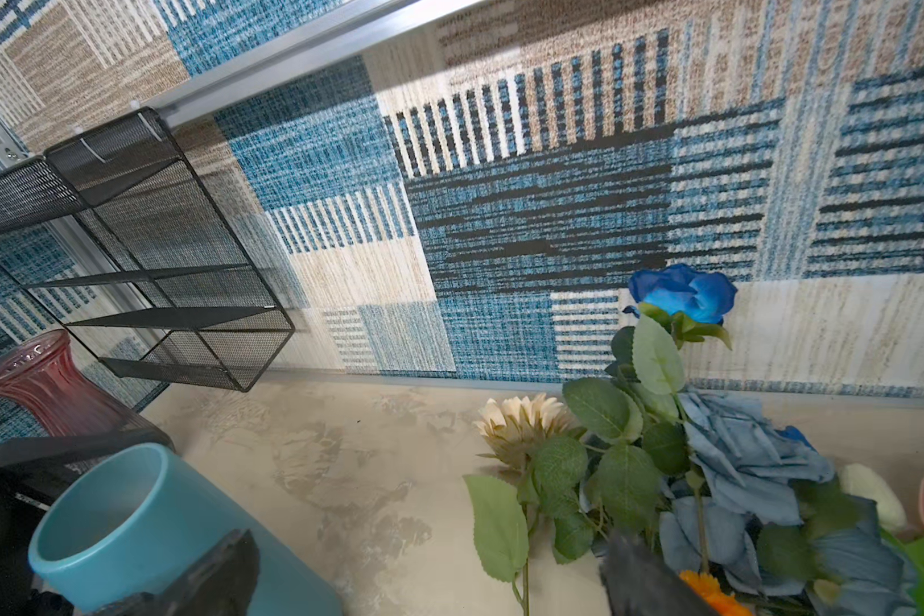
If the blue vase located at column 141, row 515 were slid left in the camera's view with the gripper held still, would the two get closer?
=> no
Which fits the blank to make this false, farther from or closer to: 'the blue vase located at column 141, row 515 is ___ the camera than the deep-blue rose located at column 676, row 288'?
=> farther from
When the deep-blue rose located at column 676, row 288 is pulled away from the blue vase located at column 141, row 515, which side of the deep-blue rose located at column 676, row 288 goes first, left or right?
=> right
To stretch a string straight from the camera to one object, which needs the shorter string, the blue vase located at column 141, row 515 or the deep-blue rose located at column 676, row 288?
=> the blue vase
